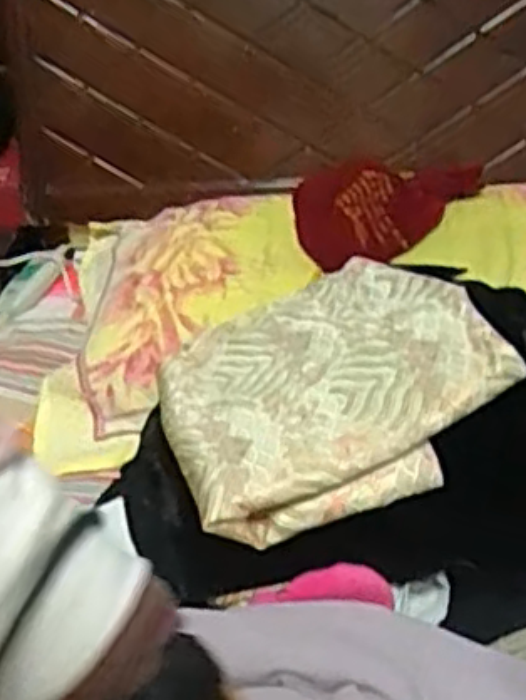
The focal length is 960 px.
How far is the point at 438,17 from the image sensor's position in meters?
1.164

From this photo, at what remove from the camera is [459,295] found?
2.352 ft

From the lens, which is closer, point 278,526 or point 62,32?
point 278,526

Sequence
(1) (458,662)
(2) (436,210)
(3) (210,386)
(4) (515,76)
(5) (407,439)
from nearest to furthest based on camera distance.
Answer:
1. (1) (458,662)
2. (5) (407,439)
3. (3) (210,386)
4. (2) (436,210)
5. (4) (515,76)

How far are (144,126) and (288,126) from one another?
174 millimetres

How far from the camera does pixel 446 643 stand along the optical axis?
23.10 inches

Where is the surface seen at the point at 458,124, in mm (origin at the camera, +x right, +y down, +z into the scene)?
(231, -265, 1163)

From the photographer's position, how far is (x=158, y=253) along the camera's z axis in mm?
1031

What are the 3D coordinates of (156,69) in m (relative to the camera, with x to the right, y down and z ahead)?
(-0.125, -0.327, 1.161)

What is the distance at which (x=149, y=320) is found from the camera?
961 mm

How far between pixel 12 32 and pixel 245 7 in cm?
28.6

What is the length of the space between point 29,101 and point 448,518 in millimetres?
810

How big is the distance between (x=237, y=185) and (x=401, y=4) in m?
0.282

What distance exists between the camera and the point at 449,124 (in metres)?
1.171

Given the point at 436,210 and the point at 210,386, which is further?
the point at 436,210

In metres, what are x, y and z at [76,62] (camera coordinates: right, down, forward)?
(-0.223, -0.340, 1.177)

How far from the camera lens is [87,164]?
1.202 metres

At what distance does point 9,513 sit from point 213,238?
0.749 metres

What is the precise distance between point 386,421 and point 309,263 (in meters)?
0.376

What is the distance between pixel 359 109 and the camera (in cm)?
120.2

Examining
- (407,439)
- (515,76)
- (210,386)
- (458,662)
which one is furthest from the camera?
(515,76)

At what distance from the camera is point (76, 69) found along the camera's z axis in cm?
118.0
